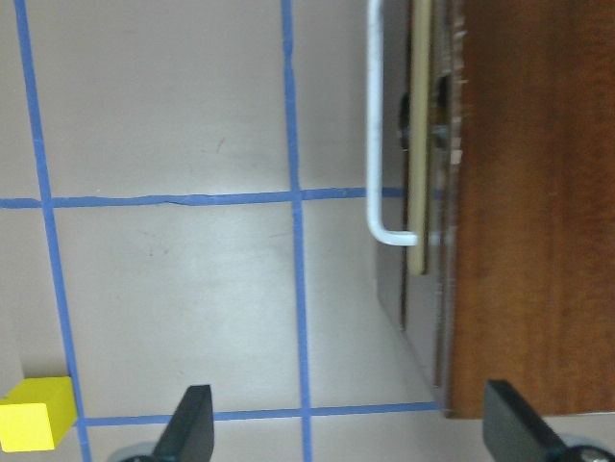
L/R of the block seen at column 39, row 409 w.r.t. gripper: left
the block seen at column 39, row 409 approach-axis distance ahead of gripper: 9.7 inches
